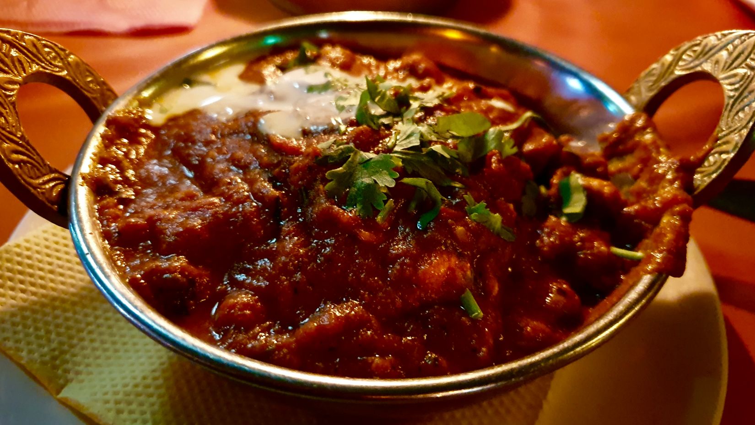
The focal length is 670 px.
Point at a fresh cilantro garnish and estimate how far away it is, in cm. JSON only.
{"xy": [363, 182], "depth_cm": 16.8}
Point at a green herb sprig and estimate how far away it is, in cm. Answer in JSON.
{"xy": [488, 219], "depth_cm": 17.1}
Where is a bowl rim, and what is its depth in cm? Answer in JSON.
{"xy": [304, 379], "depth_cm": 14.0}
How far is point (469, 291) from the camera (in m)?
0.163
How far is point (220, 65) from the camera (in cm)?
23.3
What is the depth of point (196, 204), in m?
0.174
